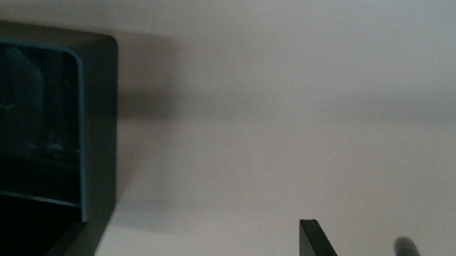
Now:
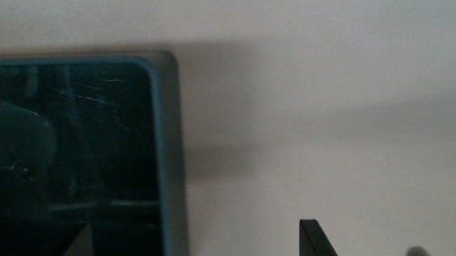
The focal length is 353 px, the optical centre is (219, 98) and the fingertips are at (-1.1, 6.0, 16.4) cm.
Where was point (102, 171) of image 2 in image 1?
[53, 120]
